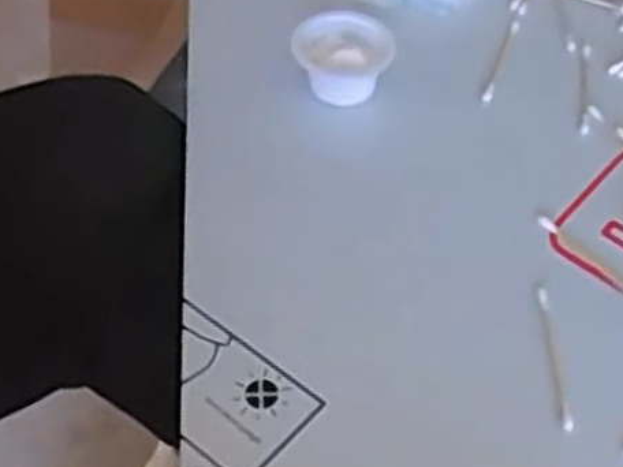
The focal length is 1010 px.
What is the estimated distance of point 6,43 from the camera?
1.09 meters

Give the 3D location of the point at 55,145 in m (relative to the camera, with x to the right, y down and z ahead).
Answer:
(-0.136, -0.047, 0.557)

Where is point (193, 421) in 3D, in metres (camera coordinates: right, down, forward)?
(-0.048, 0.078, 0.424)

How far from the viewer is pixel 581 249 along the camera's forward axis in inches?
18.95

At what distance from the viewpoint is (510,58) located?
0.57 m

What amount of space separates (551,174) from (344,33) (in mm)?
134

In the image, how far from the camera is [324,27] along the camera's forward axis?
0.54 meters

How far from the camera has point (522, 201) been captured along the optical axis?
496mm

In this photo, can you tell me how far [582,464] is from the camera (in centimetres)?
40.6

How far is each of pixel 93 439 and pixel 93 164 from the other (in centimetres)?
42.3

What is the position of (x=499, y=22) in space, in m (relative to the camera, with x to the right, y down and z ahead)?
(0.110, -0.124, 0.579)

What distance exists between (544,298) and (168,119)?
8.53 inches

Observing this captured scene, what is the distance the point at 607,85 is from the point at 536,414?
219mm

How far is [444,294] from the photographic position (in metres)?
0.47

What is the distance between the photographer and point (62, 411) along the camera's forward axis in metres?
0.91

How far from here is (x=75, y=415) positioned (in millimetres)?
913
